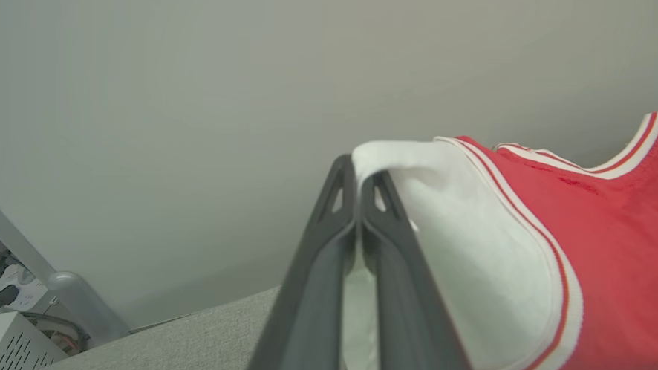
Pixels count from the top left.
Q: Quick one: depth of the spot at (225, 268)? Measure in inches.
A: Close to 21.8 inches.
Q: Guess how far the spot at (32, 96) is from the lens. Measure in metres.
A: I'd say 0.344 metres.
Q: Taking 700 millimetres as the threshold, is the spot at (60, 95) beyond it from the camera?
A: Nope
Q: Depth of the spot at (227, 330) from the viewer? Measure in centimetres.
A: It's 29.5 centimetres away.
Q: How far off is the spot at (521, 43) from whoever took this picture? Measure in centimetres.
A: About 41.3 centimetres from the camera.
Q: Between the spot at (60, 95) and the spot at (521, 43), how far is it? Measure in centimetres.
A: Estimated: 51.0 centimetres.
